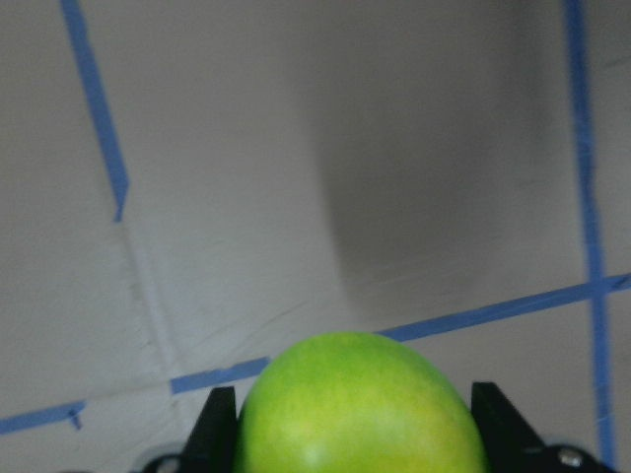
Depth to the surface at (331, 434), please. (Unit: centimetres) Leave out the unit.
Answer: 12.2
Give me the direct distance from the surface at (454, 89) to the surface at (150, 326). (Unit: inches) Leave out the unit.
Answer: 9.0
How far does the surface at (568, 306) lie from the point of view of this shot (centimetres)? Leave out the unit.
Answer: 28.8
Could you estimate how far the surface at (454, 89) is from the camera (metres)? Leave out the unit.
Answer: 0.259
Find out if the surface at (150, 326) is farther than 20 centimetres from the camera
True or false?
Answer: True.
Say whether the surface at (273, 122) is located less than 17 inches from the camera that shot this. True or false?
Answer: True.
